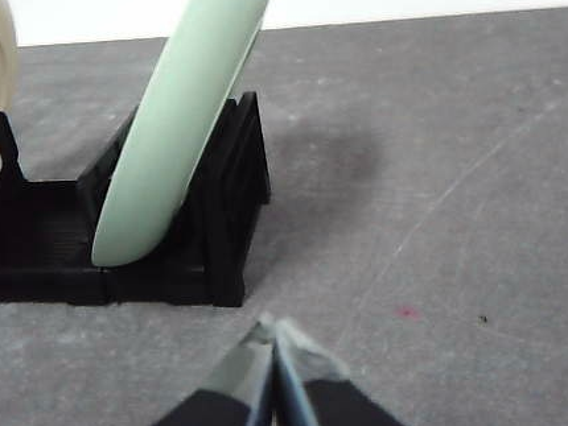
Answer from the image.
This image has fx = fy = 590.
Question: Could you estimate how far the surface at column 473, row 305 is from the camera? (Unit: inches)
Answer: It's about 12.0 inches away.

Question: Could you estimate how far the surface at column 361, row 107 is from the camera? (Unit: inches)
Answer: It's about 20.8 inches away.

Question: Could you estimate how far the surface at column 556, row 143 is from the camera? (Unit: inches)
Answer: It's about 17.0 inches away.

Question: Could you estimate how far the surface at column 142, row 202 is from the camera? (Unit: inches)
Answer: It's about 9.9 inches away.

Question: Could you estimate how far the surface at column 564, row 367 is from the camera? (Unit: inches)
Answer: It's about 10.4 inches away.

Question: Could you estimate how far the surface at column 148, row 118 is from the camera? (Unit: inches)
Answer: It's about 9.1 inches away.

